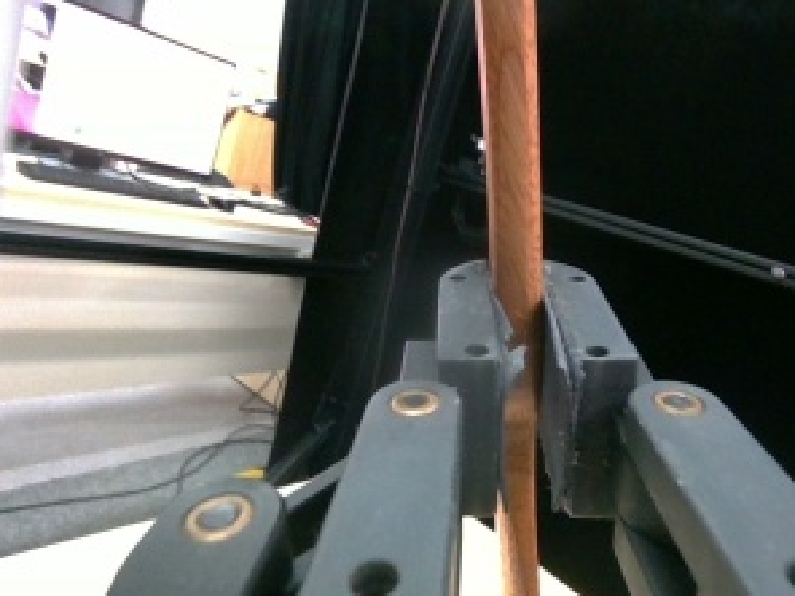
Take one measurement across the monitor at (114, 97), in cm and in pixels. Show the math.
True size: about 33.0 cm
Endpoints: (102, 153), (132, 25)
Size in the image = sqrt((132 - 102)^2 + (153 - 25)^2) = 131 px
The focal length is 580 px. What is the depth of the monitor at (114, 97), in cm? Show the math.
Distance = focal length * true size / size in the image = 580 * 33.0 / 131 = 146.1 cm
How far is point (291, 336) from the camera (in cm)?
185.4
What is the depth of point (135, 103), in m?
1.50
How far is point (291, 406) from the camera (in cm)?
143.6
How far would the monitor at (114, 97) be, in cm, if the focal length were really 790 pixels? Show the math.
Distance = focal length * true size / size in the image = 790 * 33.0 / 131 = 199.0 cm
